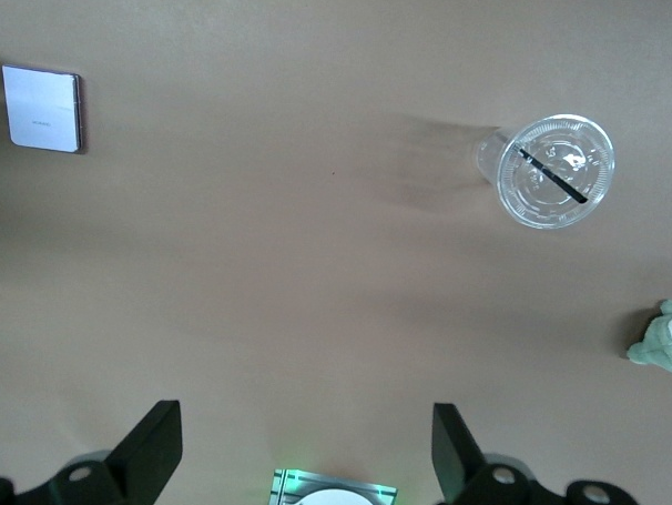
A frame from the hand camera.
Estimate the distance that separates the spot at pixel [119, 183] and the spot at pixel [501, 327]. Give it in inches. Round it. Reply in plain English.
My estimate is 21in.
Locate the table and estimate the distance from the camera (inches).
[311, 434], 25in
